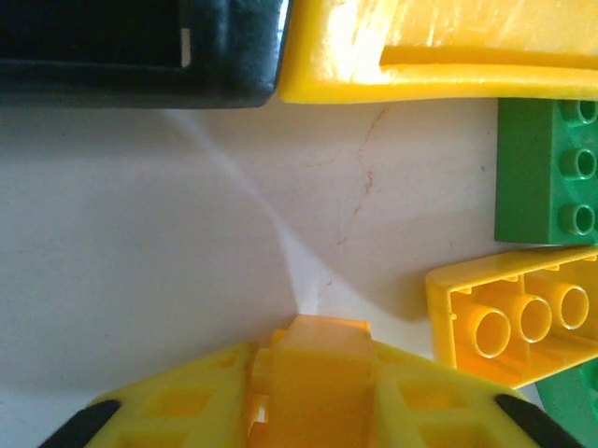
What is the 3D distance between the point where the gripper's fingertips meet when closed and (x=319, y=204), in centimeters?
4.1

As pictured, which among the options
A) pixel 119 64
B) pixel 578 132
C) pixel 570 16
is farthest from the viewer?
pixel 578 132

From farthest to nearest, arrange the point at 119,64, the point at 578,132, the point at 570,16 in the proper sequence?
the point at 578,132 → the point at 570,16 → the point at 119,64

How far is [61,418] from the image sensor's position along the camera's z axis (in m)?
0.080

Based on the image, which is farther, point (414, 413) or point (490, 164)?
point (490, 164)

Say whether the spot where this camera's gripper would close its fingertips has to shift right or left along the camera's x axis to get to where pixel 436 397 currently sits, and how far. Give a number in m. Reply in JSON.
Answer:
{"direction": "right", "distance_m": 0.025}

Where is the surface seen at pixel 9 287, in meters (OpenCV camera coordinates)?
(-0.061, 0.013, 0.076)

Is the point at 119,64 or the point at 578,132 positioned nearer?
the point at 119,64

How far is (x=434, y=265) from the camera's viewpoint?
0.114m

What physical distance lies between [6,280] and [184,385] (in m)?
0.044

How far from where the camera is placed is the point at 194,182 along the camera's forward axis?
0.292 feet

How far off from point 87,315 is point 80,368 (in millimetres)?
12

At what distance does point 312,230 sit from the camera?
0.328 feet

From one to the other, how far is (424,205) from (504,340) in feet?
0.140

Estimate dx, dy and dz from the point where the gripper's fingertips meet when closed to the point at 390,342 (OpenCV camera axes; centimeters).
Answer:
(2.5, 0.1, 1.6)

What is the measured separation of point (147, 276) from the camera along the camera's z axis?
0.086 m

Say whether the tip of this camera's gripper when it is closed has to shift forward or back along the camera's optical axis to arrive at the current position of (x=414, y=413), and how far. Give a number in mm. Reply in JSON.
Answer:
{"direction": "back", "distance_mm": 35}

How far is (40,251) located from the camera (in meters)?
0.078

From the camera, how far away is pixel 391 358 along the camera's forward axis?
8.0cm

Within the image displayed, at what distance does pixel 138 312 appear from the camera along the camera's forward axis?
8.5cm

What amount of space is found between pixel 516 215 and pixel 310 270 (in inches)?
2.70

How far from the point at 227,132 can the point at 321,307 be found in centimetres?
5.3

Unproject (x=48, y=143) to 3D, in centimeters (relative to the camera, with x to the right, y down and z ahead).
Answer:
(-5.4, -1.7, 7.8)

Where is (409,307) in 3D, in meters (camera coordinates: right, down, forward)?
(0.033, 0.026, 0.111)

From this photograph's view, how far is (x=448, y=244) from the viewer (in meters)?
0.116

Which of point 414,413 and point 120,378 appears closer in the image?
point 414,413

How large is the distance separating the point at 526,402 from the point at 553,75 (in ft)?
0.231
